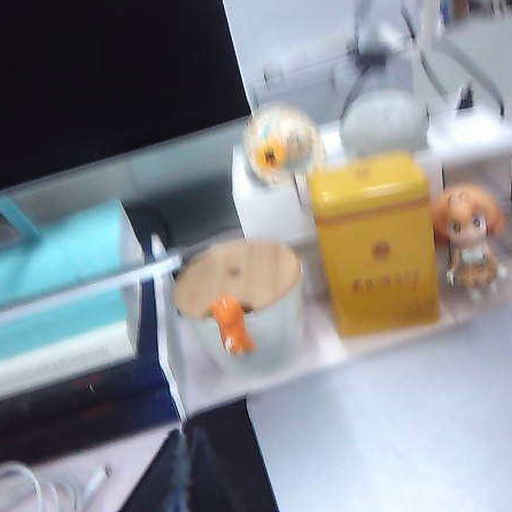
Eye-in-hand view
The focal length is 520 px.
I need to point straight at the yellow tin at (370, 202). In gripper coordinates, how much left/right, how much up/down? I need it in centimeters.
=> It's 9.8cm right and 9.7cm down in the gripper's frame.
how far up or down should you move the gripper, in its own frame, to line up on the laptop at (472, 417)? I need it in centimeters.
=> The up/down move of the end effector in its own frame that lines it up with the laptop at (472, 417) is 19.1cm down.
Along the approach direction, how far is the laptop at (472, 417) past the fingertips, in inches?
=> About 6.5in along the axis.
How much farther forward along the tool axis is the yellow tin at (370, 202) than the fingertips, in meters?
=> 0.277m.
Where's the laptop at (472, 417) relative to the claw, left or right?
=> It's right for the laptop at (472, 417).
